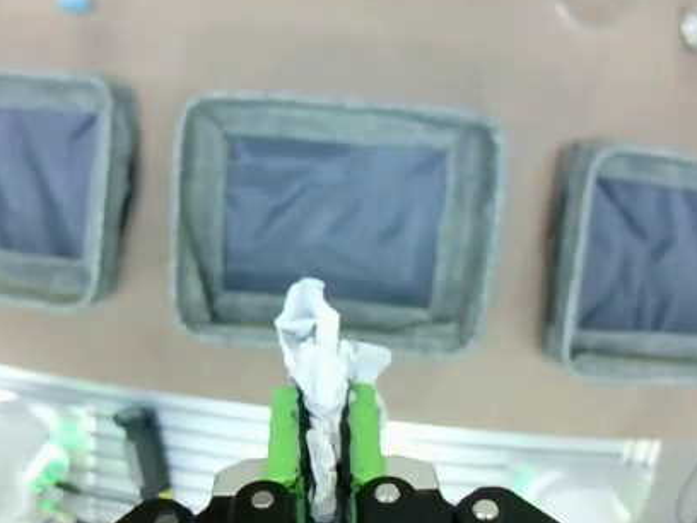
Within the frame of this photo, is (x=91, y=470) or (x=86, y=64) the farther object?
(x=91, y=470)

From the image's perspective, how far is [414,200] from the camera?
610 mm

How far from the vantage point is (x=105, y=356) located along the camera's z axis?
2.091 feet

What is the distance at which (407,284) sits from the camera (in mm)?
622

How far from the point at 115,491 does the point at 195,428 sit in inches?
5.98

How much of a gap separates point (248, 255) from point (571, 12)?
416mm

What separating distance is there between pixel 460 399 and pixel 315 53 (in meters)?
0.385

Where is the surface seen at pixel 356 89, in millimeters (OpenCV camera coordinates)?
(9, -167, 597)

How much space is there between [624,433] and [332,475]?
641 mm

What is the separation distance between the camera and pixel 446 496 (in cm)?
82.6

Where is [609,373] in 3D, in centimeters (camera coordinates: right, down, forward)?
(25.7, 10.8, 57.3)

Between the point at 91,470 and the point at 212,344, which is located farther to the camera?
the point at 91,470

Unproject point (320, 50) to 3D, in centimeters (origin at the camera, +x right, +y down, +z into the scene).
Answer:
(-2.5, -20.6, 59.0)

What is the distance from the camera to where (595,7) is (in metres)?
0.560

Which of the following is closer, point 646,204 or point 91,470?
point 646,204

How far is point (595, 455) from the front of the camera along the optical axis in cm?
82.0

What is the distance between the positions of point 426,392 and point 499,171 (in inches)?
9.85

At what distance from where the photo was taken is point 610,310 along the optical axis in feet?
2.072

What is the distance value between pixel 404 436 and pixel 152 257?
1.353ft

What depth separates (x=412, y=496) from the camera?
11.0 centimetres

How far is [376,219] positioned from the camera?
613mm
